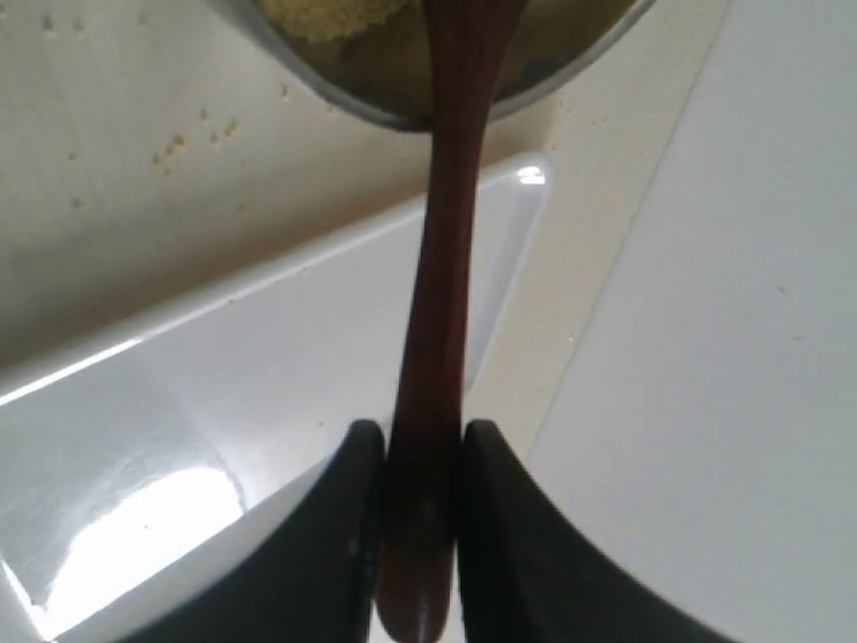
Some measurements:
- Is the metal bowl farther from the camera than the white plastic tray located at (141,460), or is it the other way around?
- The white plastic tray
